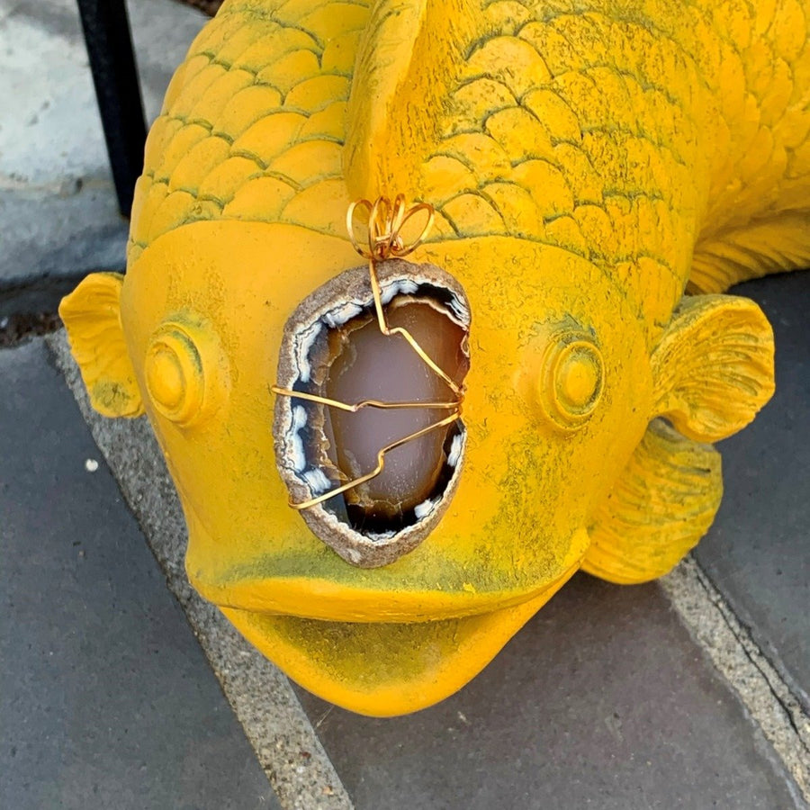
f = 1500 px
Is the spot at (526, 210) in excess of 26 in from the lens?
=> Nope
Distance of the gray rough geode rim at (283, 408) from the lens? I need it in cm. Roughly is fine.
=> 29 cm
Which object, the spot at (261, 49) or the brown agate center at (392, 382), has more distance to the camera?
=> The spot at (261, 49)
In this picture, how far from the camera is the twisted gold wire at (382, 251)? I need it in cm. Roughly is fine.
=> 29 cm
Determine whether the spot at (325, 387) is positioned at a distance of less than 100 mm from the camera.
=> Nope
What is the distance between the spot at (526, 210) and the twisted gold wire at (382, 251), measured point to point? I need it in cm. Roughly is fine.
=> 4 cm
